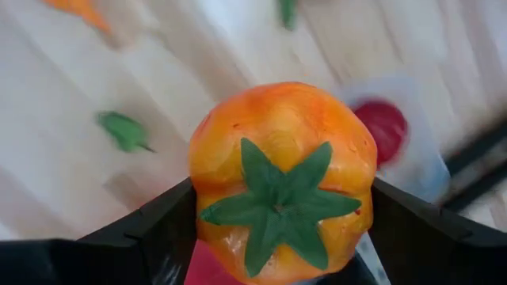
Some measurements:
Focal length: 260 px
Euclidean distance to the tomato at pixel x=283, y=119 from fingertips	4.0 cm
